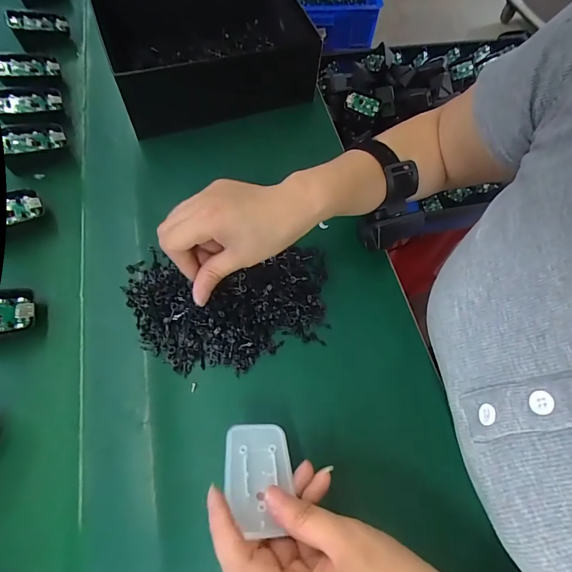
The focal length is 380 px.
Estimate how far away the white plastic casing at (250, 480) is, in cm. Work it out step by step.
Endpoints: (258, 424), (258, 540)
Real size ≈ 7.8 cm
Size in pixels = 540 − 424 = 116 px
Depth = focal length × real size ÷ size in pixels = 380 × 7.8 ÷ 116 = 25.6 cm
